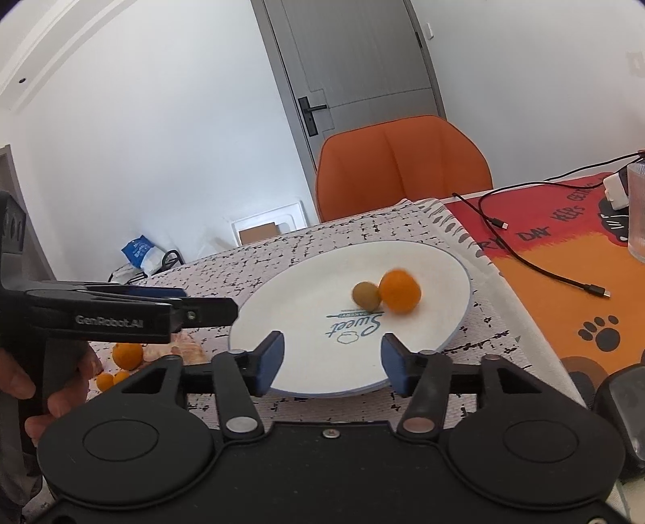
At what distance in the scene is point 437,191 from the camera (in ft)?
2.526

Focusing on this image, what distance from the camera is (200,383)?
8.2 centimetres

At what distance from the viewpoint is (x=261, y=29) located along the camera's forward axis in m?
1.297

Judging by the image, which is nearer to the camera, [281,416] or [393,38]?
[281,416]

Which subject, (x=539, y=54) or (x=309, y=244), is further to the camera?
(x=539, y=54)

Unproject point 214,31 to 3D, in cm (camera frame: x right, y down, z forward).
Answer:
(-69.5, -140.3, 128.6)

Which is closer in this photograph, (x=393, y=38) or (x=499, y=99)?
(x=499, y=99)

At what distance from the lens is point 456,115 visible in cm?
135.3

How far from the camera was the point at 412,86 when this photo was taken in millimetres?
1449

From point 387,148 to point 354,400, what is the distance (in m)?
0.738

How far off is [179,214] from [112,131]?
0.823 m

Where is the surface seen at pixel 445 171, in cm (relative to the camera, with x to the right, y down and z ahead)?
(31.1, -25.9, 75.2)

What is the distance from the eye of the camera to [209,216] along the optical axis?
1811 millimetres

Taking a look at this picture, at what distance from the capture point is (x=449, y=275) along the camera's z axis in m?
0.243

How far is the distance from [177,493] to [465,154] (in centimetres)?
84.4

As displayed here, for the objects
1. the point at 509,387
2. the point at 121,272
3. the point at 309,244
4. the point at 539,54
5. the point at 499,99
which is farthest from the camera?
the point at 121,272

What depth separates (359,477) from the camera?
0.043 meters

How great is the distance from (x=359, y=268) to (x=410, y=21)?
1.758 meters

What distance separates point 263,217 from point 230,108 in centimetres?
70.2

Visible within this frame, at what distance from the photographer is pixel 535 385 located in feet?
0.210

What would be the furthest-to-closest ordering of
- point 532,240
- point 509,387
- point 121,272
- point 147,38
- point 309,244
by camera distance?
point 121,272 → point 147,38 → point 309,244 → point 532,240 → point 509,387

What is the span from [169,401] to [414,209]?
1.553 ft

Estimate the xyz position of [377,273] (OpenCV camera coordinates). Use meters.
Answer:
(0.049, 0.008, 0.310)
